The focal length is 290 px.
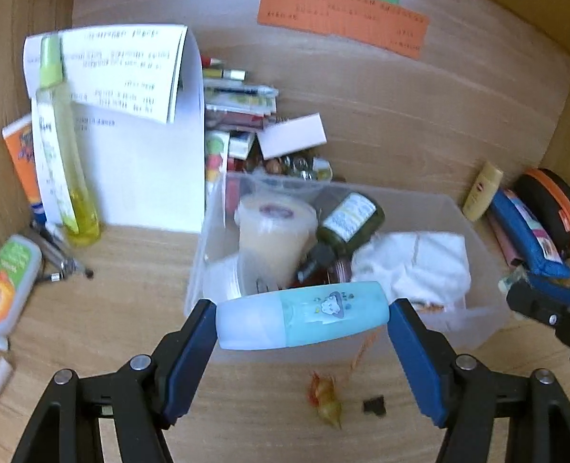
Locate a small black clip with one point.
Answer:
(374, 405)

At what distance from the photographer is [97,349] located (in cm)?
19.0

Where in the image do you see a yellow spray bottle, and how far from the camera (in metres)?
[60,145], 0.196 metres

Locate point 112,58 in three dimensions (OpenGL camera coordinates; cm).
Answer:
(-13.2, 12.7, -16.2)

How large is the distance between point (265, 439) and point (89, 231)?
0.867 ft

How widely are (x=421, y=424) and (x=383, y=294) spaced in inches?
6.15

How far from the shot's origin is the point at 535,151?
0.370m

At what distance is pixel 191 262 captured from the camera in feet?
0.917

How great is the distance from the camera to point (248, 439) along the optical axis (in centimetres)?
16.3

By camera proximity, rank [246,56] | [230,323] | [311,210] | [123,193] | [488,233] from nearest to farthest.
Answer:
[230,323] < [311,210] < [123,193] < [246,56] < [488,233]

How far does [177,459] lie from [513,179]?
611 mm

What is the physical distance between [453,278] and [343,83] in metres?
0.277

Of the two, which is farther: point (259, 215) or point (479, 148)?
point (479, 148)

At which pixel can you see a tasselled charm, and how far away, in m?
(329, 399), 0.180 m

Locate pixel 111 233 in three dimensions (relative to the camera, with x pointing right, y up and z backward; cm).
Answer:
(-19.7, -0.3, -29.0)

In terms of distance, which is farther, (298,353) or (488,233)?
(488,233)

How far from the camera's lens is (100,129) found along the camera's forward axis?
233 millimetres

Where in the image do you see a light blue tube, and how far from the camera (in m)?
[302,316], 0.110 m

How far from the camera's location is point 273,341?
10.7cm

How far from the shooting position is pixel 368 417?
18.3 centimetres

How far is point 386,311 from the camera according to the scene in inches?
4.34

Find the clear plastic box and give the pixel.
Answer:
(478, 319)
